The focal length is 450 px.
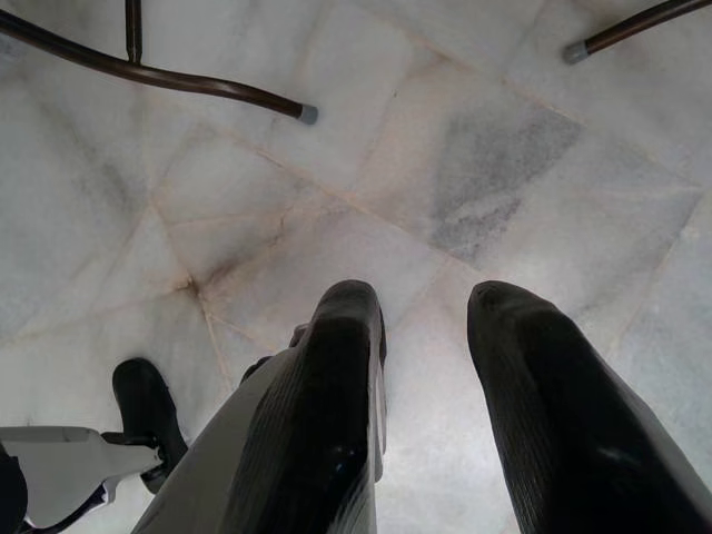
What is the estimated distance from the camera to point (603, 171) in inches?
24.88

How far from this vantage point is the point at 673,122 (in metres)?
0.630

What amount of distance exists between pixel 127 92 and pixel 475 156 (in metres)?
0.539

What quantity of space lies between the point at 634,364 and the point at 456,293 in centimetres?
26.0

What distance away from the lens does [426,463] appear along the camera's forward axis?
63.0 cm

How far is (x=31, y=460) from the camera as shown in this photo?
371 millimetres

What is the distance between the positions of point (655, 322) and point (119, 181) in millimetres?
803

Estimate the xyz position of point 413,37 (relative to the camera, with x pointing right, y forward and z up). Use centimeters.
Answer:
(8.4, 66.9, 33.7)

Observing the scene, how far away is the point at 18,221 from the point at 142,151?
225mm

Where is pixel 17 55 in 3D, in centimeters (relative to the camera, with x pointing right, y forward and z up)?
(-53.9, 71.2, 32.9)

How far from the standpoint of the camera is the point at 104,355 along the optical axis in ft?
2.201

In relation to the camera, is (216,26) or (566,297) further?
(216,26)

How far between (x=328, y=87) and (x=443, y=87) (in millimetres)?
170

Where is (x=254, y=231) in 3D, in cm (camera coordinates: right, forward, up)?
(-15.2, 66.6, 4.6)

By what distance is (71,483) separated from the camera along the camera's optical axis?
405mm

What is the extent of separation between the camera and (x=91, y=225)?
0.684 meters

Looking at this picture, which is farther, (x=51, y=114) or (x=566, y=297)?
(x=51, y=114)

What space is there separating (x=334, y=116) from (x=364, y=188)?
4.67 inches

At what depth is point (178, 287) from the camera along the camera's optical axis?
668 millimetres

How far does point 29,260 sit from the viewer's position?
68.9cm
